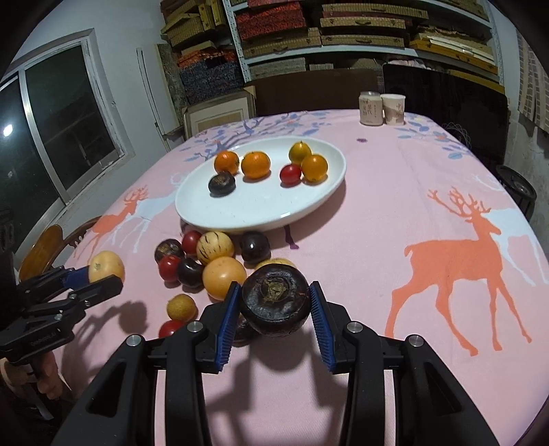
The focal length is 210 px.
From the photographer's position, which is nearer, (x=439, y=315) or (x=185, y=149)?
(x=439, y=315)

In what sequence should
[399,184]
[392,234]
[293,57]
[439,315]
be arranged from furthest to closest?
[293,57] > [399,184] > [392,234] > [439,315]

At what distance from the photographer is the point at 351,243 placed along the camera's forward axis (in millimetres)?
211

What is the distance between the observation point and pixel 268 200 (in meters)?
0.28

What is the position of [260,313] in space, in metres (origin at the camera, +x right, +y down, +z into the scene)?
(-0.008, 0.041, 0.104)

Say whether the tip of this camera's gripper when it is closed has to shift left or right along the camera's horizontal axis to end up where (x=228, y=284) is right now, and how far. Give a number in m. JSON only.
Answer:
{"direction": "left", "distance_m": 0.043}

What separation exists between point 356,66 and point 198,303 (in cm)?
154.6

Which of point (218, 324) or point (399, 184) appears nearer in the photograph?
point (218, 324)

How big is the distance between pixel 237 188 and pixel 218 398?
28.5 centimetres

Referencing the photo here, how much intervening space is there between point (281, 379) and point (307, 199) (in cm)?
20.8

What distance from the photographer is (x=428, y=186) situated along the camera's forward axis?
0.25m

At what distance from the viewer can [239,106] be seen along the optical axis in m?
1.29

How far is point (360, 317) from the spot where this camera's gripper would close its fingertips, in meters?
0.08

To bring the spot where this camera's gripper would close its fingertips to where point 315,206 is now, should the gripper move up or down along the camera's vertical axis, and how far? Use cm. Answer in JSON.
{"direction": "up", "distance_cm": 6.5}

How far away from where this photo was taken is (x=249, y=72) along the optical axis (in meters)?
1.18

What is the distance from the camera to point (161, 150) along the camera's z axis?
55.11 inches

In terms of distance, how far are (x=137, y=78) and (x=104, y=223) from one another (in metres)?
1.43

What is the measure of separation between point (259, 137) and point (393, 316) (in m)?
0.52

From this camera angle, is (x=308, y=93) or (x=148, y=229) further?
(x=308, y=93)

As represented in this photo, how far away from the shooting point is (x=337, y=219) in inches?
9.50

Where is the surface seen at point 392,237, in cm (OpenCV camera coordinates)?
(12.5, 0.4, 20.2)

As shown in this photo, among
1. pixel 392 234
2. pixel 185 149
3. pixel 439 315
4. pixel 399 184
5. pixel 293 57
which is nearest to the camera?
pixel 439 315

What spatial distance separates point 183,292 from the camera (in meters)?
0.20

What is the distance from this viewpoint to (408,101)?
41.70 inches

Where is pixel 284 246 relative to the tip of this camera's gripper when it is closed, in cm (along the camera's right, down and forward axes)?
(0.8, -2.3, 9.8)

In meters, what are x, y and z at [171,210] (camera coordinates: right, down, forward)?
(-0.182, -0.040, 0.334)

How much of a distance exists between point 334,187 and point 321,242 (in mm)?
63
